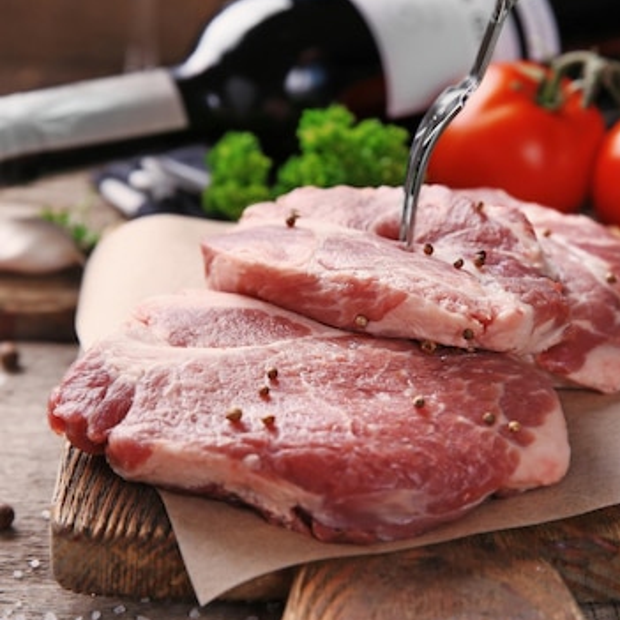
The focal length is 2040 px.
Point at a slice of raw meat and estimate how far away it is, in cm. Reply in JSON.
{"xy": [308, 417], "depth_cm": 66.5}
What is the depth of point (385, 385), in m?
0.682
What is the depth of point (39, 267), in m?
0.836
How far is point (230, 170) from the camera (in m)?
0.855
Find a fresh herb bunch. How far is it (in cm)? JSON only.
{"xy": [311, 161], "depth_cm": 84.5}
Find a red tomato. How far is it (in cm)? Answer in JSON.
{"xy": [521, 140], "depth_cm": 88.5}
